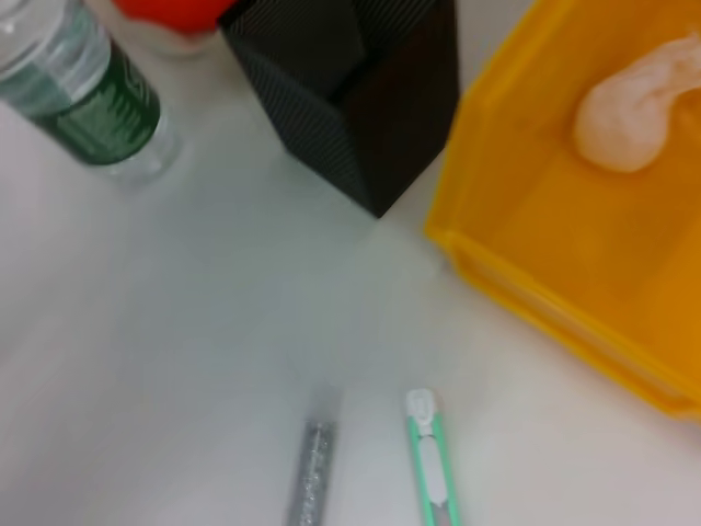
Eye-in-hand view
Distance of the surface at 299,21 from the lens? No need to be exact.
Estimated at 31 centimeters.
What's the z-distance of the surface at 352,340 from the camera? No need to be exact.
I'd estimate 33 centimeters.
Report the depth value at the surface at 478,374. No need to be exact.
About 32 centimeters.
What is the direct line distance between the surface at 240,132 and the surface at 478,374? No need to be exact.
19 centimeters
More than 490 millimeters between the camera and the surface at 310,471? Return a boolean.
False
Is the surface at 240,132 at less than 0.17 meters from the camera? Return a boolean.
False
